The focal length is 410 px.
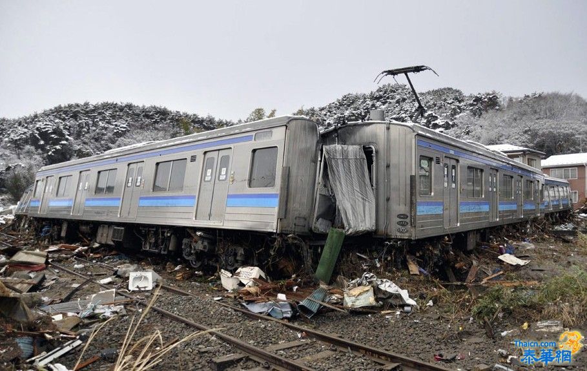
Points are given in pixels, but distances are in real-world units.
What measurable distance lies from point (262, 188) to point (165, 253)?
13.5ft

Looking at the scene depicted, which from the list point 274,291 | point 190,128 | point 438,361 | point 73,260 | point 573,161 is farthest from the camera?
point 190,128

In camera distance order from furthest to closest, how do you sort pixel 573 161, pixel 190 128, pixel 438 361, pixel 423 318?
1. pixel 190 128
2. pixel 573 161
3. pixel 423 318
4. pixel 438 361

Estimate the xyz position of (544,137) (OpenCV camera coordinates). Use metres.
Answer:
(29.21, -5.53, 47.50)

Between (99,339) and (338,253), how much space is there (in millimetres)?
3916

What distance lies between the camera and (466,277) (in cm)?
913

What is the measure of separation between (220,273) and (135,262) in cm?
451

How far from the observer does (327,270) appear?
7.19 meters

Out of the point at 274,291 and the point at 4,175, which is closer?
the point at 274,291

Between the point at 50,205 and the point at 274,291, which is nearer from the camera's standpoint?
the point at 274,291

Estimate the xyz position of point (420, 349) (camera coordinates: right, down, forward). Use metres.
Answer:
(1.46, 1.88, 4.69)

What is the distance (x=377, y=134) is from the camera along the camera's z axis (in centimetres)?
796

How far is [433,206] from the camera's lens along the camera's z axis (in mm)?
8250

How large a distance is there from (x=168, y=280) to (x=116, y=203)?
4.06m

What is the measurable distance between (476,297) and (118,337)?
521 cm

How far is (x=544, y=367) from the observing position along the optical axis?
3943mm

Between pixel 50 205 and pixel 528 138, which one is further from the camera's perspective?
pixel 528 138

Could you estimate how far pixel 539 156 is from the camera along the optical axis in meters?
28.2

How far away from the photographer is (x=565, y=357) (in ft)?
13.3

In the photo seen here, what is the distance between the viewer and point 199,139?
9.12 m

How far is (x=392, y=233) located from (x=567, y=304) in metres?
3.04

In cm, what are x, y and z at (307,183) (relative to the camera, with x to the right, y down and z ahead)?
(27, -3, 766)

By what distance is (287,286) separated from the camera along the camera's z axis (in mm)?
7316
